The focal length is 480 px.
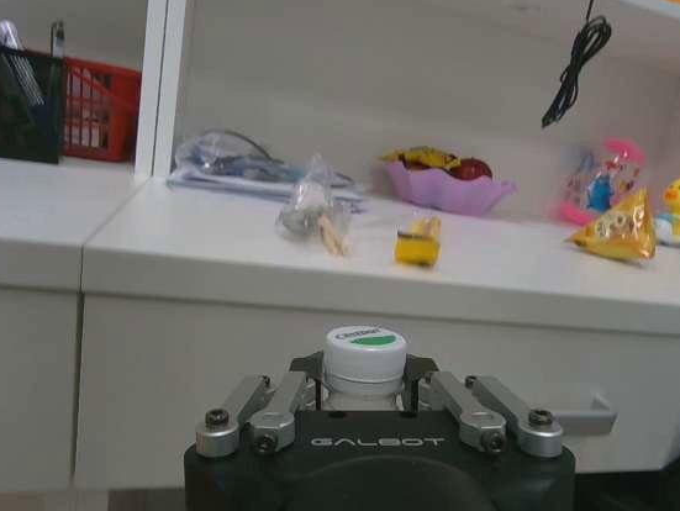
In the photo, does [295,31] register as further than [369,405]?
Yes

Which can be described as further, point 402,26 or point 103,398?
point 402,26

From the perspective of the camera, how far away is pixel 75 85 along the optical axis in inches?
21.92

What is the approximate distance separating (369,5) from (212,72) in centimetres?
27.8

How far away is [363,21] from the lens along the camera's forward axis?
0.795 meters

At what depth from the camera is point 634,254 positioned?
0.550m

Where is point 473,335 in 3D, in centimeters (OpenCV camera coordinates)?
(9.2, 5.5, 33.5)

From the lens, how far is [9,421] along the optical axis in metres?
0.264

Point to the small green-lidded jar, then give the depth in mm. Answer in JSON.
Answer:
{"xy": [367, 361], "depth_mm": 176}

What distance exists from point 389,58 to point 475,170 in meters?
0.243

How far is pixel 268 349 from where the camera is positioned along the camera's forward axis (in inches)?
11.59

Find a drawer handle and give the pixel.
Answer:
[584,414]

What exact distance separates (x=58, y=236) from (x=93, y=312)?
4.4cm

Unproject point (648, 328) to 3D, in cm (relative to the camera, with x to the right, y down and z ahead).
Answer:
(24.5, 5.9, 38.2)

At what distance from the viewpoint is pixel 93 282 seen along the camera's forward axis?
25.2 centimetres

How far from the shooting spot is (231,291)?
0.274 m

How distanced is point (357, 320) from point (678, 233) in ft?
2.465

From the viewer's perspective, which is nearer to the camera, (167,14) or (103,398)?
(103,398)

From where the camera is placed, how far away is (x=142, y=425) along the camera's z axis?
0.942ft
